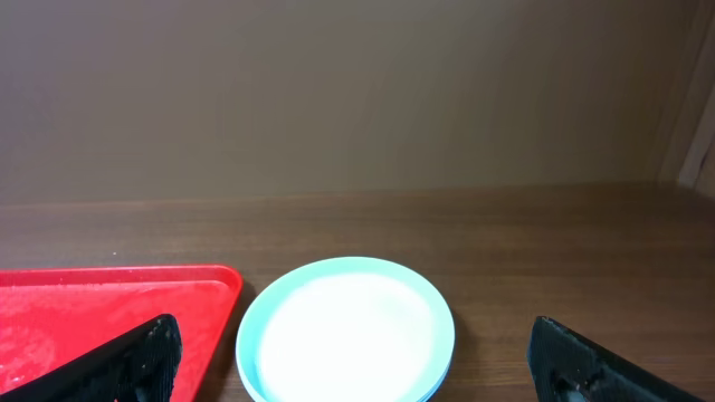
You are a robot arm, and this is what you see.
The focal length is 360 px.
What's the z-distance of the point at (80,18) from the camera? In mm, please. No need to be exact. Reply in plain English.
The camera's distance to the point at (80,18) comes out to 517 millimetres.
Find the distance between the point at (686,58) and the point at (107,209). In mm, please. No need to be exact. Reply in plain English.
The actual distance between the point at (686,58) and the point at (107,209) is close to 937 millimetres.
Of the point at (686,58) and the point at (546,246), which lies nearer to the camera? Reply in plain English.
Looking at the point at (686,58) and the point at (546,246), the camera sits closer to the point at (546,246).
300 millimetres — is the point at (123,239) closer than that to the camera? Answer yes or no.
No
What's the 3D distance the point at (331,118) to the point at (80,18)? In mm, please. No need to be exact. Reply in plain English.
A string stretched from the point at (331,118) to the point at (80,18) would measure 386 millimetres.
how far away is the point at (107,209) from the camera in this shot
In mm, please. No need to be exact. Reply in plain English.
The point at (107,209) has a depth from the camera of 603 millimetres.
